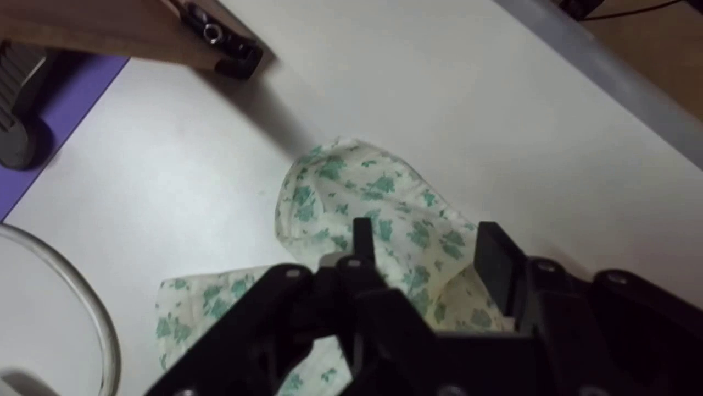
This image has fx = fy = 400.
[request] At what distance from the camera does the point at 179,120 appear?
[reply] 31.6 cm or so.
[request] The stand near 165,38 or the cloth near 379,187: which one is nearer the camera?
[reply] The stand.
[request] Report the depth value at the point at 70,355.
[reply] That's 31.3 cm.
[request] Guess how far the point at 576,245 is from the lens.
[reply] The point at 576,245 sits about 29.8 cm away.
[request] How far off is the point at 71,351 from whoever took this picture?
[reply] It's roughly 31.3 cm from the lens.
